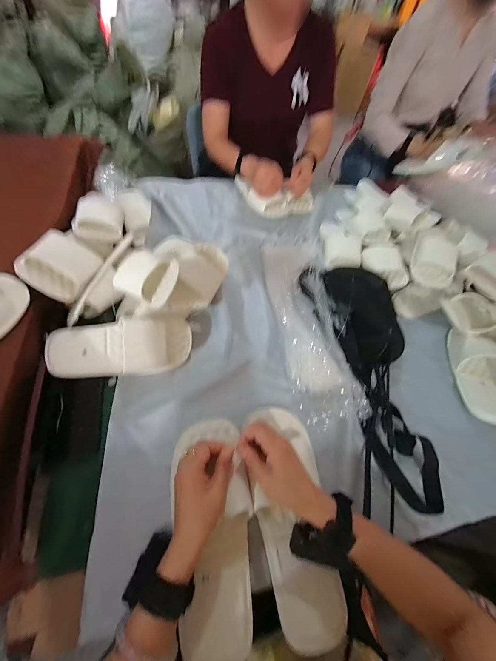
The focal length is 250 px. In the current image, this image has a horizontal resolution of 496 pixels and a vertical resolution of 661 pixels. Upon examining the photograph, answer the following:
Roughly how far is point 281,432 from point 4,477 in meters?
0.37

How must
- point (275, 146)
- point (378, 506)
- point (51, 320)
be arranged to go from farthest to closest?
point (275, 146) → point (51, 320) → point (378, 506)

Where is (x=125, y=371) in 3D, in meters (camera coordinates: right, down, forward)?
(-0.203, 0.069, 0.416)

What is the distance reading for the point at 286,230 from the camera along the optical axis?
0.69m

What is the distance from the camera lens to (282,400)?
18.29 inches

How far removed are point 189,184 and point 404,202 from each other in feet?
2.28

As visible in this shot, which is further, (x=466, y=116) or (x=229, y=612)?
(x=466, y=116)

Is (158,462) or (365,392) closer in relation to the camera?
(158,462)

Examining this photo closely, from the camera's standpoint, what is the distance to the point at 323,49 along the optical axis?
749mm

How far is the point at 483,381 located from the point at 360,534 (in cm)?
41.5

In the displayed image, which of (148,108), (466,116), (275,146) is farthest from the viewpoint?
(148,108)

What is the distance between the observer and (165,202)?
2.272 feet

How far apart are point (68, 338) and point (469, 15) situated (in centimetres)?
157.6

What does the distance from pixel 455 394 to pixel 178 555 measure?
0.56 metres

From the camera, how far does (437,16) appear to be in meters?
0.81

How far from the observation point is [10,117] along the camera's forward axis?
155.6 cm

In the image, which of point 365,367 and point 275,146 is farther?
point 275,146

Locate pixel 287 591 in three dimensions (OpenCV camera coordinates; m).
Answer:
(0.050, 0.330, 0.318)

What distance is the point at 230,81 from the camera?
814 millimetres

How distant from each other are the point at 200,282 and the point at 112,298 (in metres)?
0.17

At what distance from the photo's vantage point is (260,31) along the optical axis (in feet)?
2.37

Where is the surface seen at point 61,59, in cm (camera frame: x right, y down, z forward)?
(-123.3, -178.8, 165.5)

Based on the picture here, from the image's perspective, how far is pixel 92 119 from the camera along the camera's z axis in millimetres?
1528
